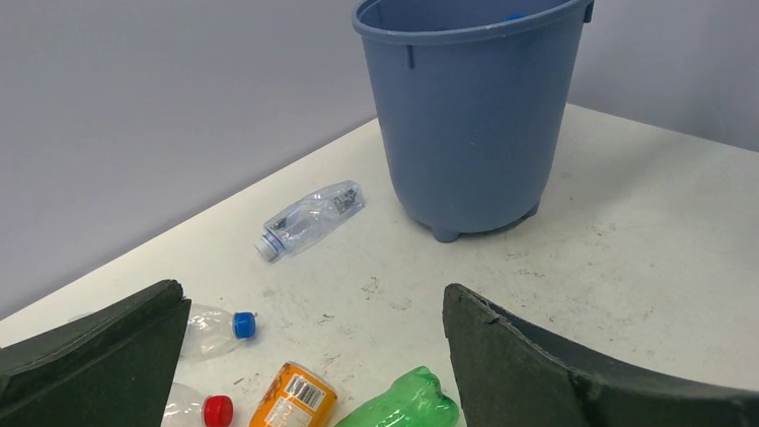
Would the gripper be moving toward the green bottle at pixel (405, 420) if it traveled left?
No

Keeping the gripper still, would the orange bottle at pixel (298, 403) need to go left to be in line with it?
No

